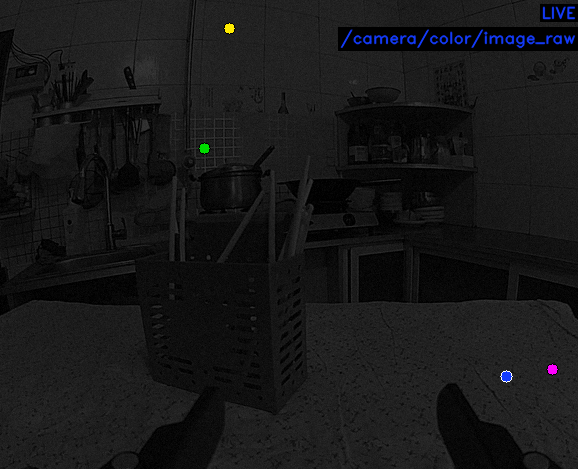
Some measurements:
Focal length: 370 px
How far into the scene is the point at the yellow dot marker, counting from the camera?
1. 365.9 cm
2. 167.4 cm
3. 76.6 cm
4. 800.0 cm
2
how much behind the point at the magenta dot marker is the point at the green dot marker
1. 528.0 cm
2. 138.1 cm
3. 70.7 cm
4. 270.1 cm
2
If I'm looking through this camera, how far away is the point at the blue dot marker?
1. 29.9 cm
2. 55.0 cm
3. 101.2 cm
1
